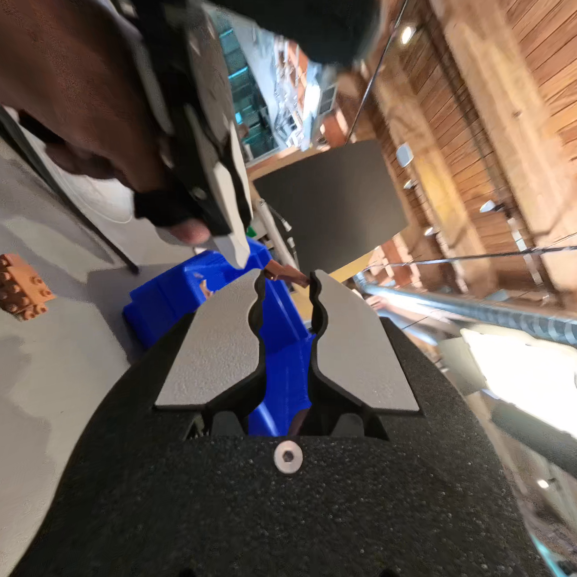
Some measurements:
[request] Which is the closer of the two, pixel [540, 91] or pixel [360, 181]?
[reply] pixel [360, 181]
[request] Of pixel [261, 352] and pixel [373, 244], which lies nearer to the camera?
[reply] pixel [261, 352]
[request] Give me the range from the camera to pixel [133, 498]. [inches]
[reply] 1.7
